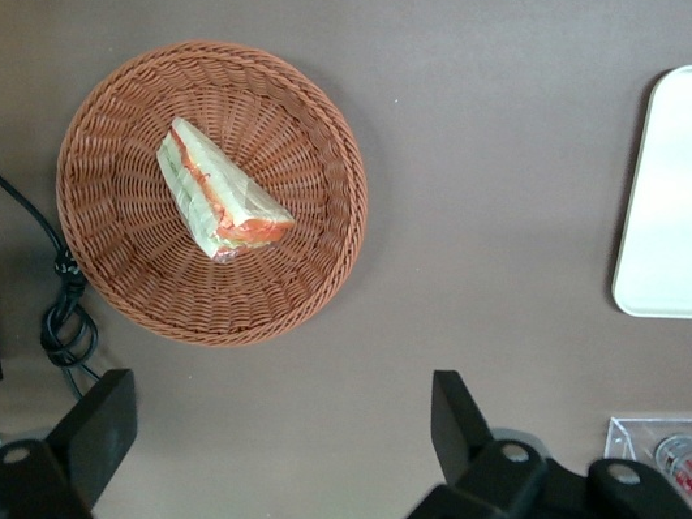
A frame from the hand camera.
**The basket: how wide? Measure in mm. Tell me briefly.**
The basket has a width of 292 millimeters.

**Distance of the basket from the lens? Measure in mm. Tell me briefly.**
Looking through the camera, the basket is about 522 millimeters away.

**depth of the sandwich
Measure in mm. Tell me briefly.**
In camera coordinates, the sandwich has a depth of 418 millimeters.

